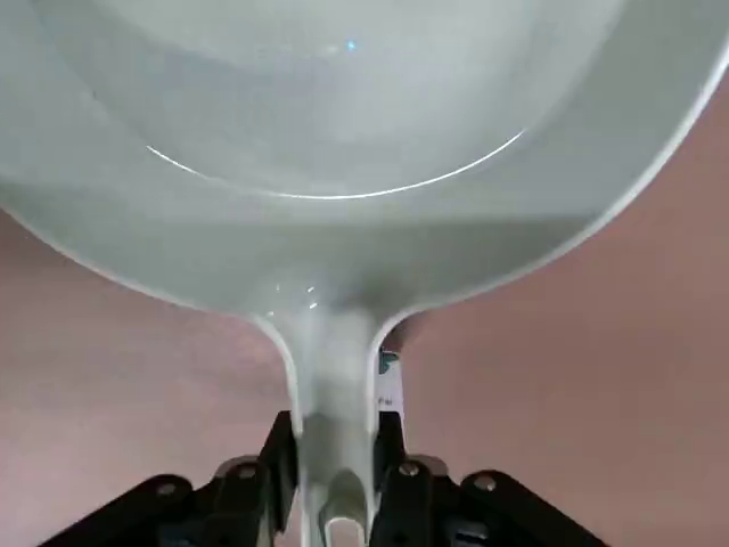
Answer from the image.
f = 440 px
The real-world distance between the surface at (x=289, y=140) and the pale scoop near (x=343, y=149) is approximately 2.1 centimetres.
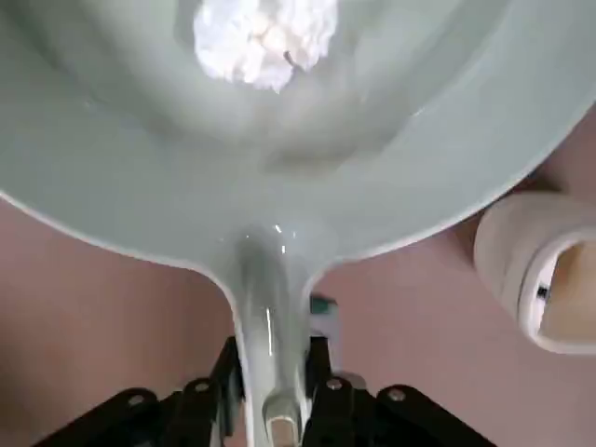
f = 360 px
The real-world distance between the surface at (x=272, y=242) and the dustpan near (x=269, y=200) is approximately 2.2 centimetres.
